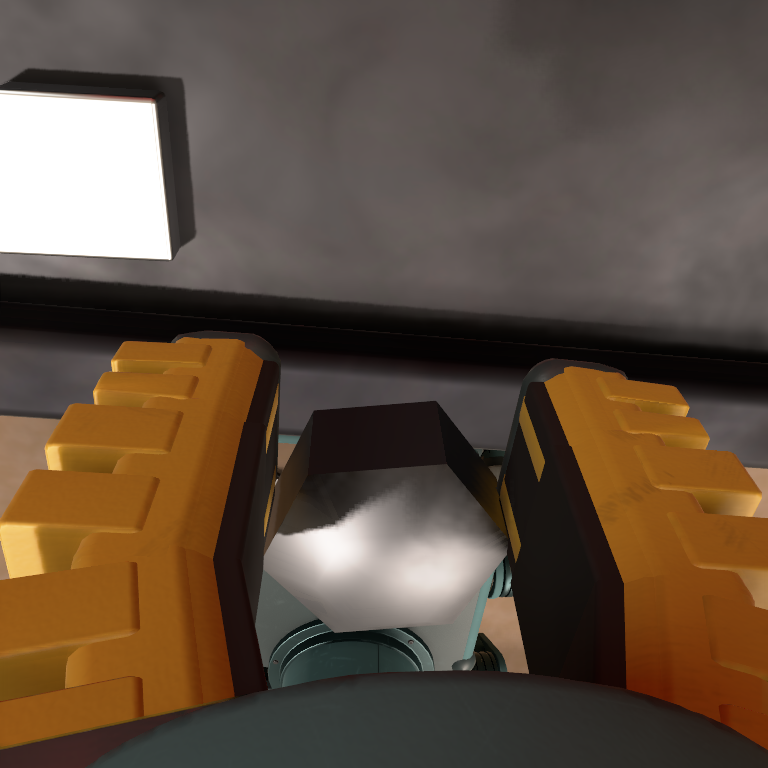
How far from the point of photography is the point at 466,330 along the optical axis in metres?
0.286

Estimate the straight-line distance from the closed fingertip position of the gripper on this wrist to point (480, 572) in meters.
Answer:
0.025

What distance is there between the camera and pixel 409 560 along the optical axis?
11.5 cm

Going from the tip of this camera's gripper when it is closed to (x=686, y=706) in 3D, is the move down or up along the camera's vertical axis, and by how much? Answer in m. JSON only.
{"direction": "down", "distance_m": 0.016}

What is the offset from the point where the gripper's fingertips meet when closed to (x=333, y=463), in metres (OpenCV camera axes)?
(-0.010, 0.000, -0.004)

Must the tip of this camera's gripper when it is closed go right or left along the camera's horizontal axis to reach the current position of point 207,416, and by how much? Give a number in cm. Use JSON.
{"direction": "left", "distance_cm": 2.5}

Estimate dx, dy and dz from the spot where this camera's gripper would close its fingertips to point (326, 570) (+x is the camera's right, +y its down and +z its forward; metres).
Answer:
(-0.011, 0.017, -0.002)

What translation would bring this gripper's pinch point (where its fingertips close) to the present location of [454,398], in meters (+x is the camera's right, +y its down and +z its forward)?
(0.025, -0.007, 0.150)

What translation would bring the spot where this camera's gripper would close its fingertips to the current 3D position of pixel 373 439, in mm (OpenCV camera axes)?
(-4, -4, 1)

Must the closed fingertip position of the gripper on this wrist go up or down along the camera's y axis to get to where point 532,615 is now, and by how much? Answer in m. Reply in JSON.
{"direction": "down", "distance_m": 0.021}

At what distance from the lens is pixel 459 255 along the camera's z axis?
10.60 inches

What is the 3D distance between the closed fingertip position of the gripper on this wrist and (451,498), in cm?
1.1

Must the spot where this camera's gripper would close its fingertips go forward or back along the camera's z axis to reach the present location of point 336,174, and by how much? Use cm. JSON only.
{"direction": "forward", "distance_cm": 13.4}

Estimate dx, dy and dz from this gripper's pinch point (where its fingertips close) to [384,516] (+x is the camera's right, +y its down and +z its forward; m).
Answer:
(-0.002, 0.008, -0.006)

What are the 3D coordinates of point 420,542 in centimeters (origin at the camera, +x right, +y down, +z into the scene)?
(0.6, 2.5, 11.2)

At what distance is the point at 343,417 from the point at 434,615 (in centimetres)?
3.8

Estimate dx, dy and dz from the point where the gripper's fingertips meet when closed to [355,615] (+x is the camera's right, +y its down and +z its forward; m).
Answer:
(-0.007, 0.027, 0.004)

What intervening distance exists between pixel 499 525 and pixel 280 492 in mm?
39

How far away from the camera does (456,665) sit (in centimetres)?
84.4

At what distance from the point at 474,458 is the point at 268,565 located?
4.1 cm
